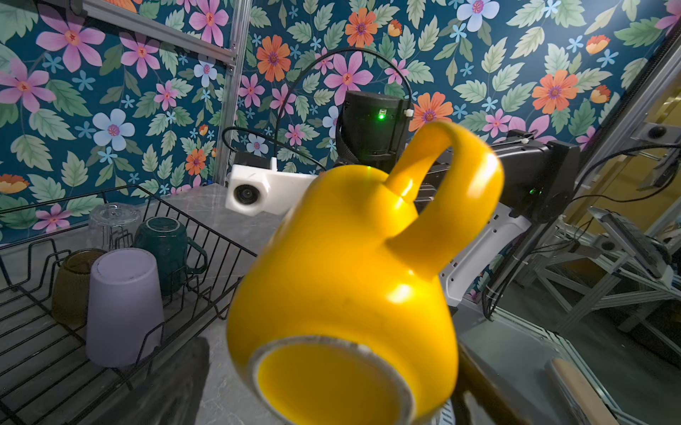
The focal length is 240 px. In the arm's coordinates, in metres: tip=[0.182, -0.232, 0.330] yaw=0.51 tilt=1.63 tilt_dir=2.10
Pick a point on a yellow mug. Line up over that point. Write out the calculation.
Yellow mug: at (342, 265)
Spot straight below the gripper: (324, 352)
Offset right in the picture ≈ -0.010 m, after correcting for the viewing angle (in raw pixels, the point is right of the landing spot)
Offset up in the picture ≈ -0.014 m, after correcting for the viewing angle (in raw pixels, the point is above the landing spot)
Picture right, in the arm's axes = (cos(yaw), sin(yaw)) = (cos(0.51), sin(0.51)) = (0.873, 0.488)
Picture up, in the arm's axes = (-sin(yaw), cos(yaw)) = (-0.488, 0.873)
Move = offset right · picture right + offset up · picture up = -0.010 · (0.873, 0.488) + (-0.014) · (-0.488, 0.873) = (-0.002, -0.017) m
Goal = tip + move = (0.182, -0.232) + (-0.002, -0.017) = (0.180, -0.249) m
Distance to move = √((-0.002)² + (-0.017)²) = 0.017 m
Lined up before the move (within 0.02 m)? 0.017 < 0.02, so yes
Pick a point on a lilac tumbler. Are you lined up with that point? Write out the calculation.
Lilac tumbler: at (123, 305)
Spot straight below the gripper: (324, 352)
Offset right in the picture ≈ -0.191 m
Offset up in the picture ≈ 0.153 m
Picture right, in the arm's axes = (cos(yaw), sin(yaw)) = (cos(0.51), sin(0.51)) = (0.873, 0.488)
Picture up, in the arm's axes = (-sin(yaw), cos(yaw)) = (-0.488, 0.873)
Move = offset right · picture right + offset up · picture up = -0.191 · (0.873, 0.488) + 0.153 · (-0.488, 0.873) = (-0.241, 0.040) m
Goal = tip + move = (0.182, -0.232) + (-0.241, 0.040) = (-0.059, -0.192) m
Distance to move = √((-0.241)² + 0.040²) = 0.244 m
Lined up (within 0.02 m)? 0.244 ≥ 0.02, so no
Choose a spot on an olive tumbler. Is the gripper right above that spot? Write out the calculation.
Olive tumbler: at (73, 287)
Spot straight below the gripper: (324, 352)
Offset right in the picture ≈ -0.283 m
Offset up in the picture ≈ 0.191 m
Picture right, in the arm's axes = (cos(yaw), sin(yaw)) = (cos(0.51), sin(0.51)) = (0.873, 0.488)
Picture up, in the arm's axes = (-sin(yaw), cos(yaw)) = (-0.488, 0.873)
Move = offset right · picture right + offset up · picture up = -0.283 · (0.873, 0.488) + 0.191 · (-0.488, 0.873) = (-0.340, 0.029) m
Goal = tip + move = (0.182, -0.232) + (-0.340, 0.029) = (-0.158, -0.203) m
Distance to move = √((-0.340)² + 0.029²) = 0.341 m
Lined up (within 0.02 m)? 0.341 ≥ 0.02, so no
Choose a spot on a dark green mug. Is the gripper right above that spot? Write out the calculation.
Dark green mug: at (166, 246)
Spot straight below the gripper: (324, 352)
Offset right in the picture ≈ -0.210 m
Offset up in the picture ≈ 0.268 m
Picture right, in the arm's axes = (cos(yaw), sin(yaw)) = (cos(0.51), sin(0.51)) = (0.873, 0.488)
Picture up, in the arm's axes = (-sin(yaw), cos(yaw)) = (-0.488, 0.873)
Move = offset right · picture right + offset up · picture up = -0.210 · (0.873, 0.488) + 0.268 · (-0.488, 0.873) = (-0.314, 0.131) m
Goal = tip + move = (0.182, -0.232) + (-0.314, 0.131) = (-0.132, -0.101) m
Distance to move = √((-0.314)² + 0.131²) = 0.340 m
Lined up (within 0.02 m)? 0.340 ≥ 0.02, so no
